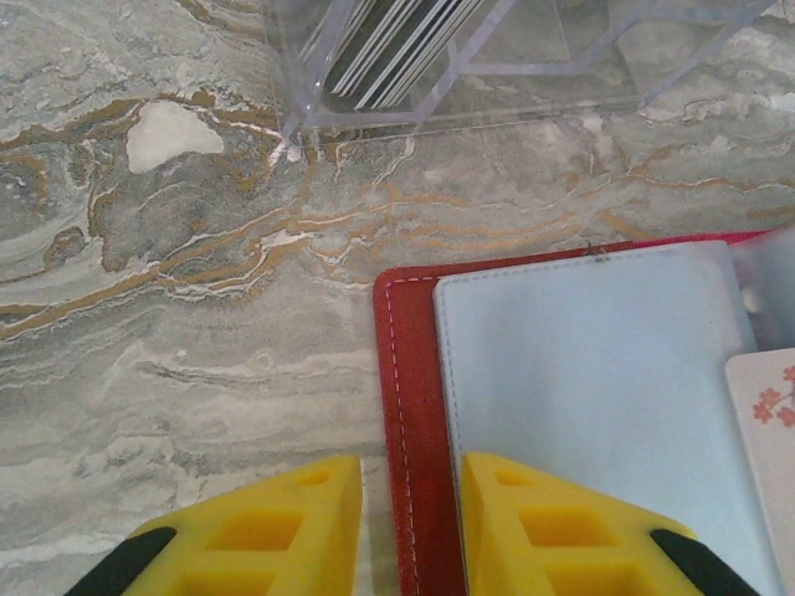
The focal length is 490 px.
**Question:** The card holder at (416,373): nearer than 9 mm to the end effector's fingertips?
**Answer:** No

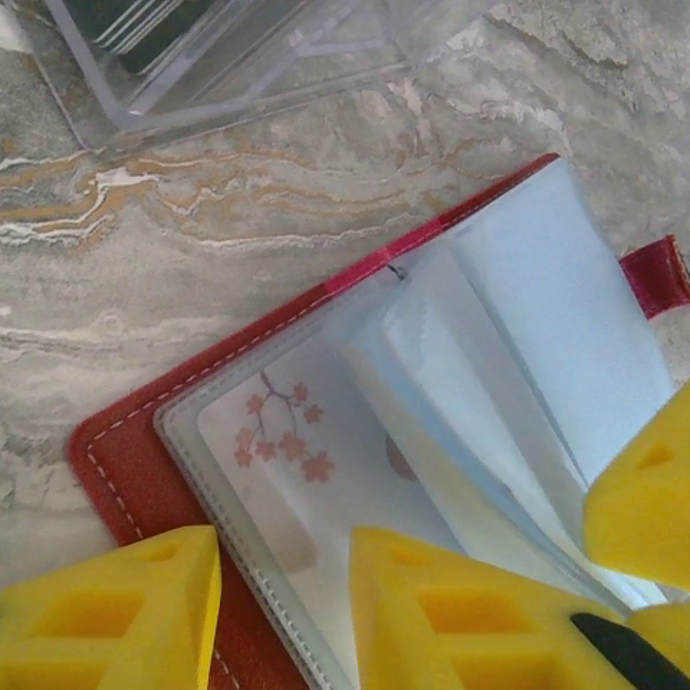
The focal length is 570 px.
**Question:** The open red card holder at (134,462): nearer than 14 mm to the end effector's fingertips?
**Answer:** No

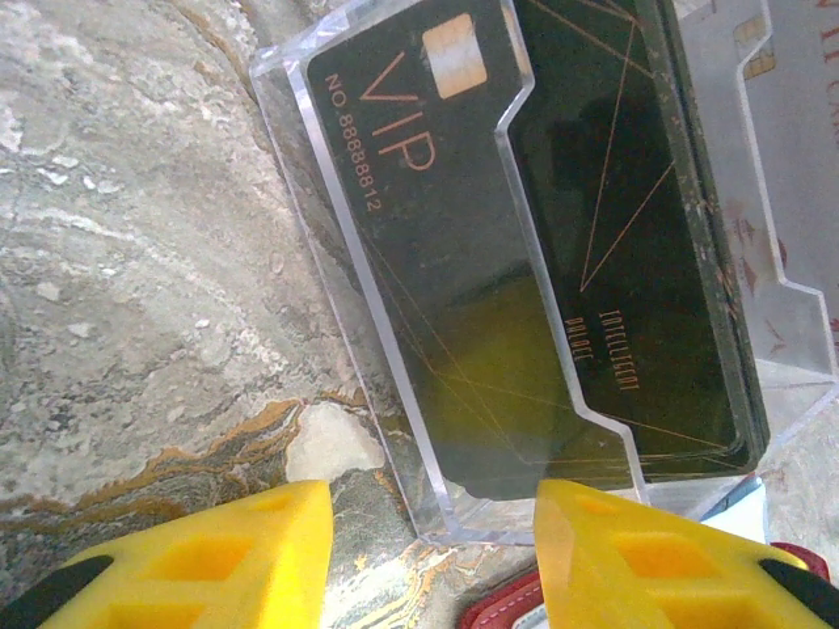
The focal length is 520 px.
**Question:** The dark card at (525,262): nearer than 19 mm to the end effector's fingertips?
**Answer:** No

